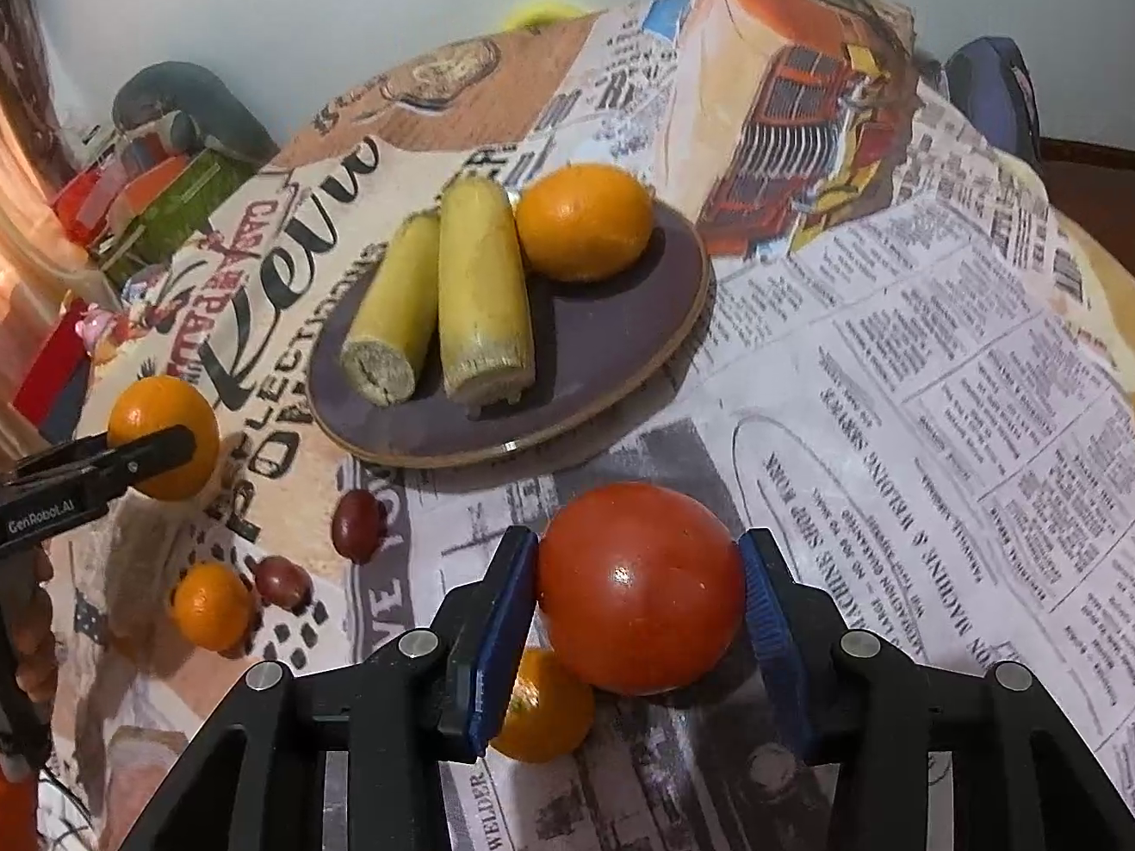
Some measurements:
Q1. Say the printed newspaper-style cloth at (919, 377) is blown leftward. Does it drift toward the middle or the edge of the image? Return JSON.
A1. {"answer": "the middle"}

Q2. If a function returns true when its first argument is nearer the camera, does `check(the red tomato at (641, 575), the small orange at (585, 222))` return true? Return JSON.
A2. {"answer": "yes"}

